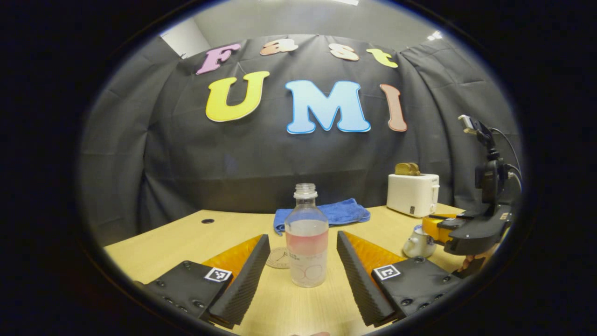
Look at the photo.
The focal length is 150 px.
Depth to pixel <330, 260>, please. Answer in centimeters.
28.3 centimetres or so.
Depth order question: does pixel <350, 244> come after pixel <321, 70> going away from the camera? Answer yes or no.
No
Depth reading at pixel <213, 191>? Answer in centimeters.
I'd say 65.1 centimetres.
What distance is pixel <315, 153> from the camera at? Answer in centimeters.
I'd estimate 61.6 centimetres.
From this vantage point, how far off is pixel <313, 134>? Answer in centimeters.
It's roughly 61.1 centimetres from the lens.
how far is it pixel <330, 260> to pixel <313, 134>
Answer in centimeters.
The distance is about 52.7 centimetres.
